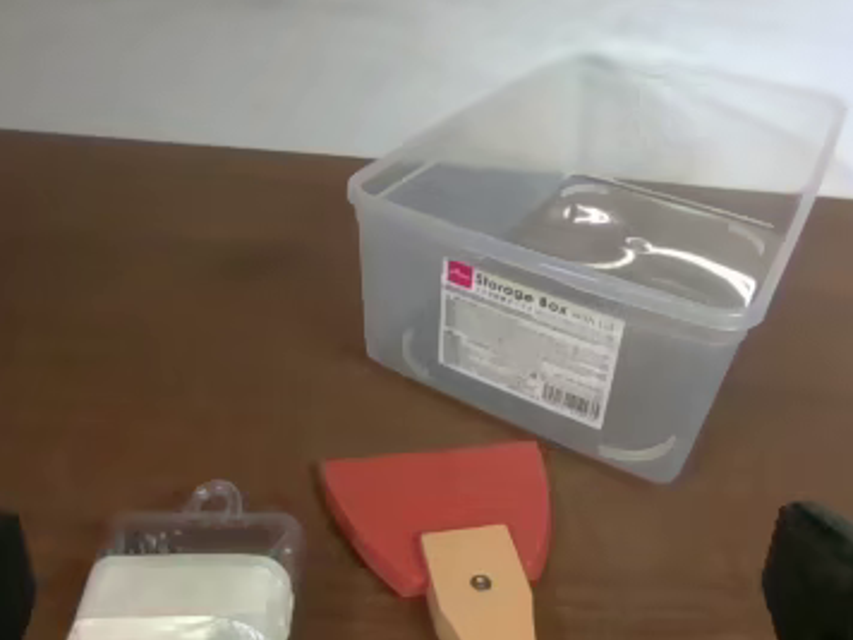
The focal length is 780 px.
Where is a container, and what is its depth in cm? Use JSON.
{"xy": [180, 622], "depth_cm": 23.6}
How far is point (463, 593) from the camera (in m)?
0.27
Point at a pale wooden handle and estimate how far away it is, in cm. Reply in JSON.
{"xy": [480, 586], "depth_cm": 27.6}
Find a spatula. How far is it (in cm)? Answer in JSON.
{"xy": [442, 511], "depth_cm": 30.9}
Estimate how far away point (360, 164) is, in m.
0.63
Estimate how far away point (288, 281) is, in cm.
47.1
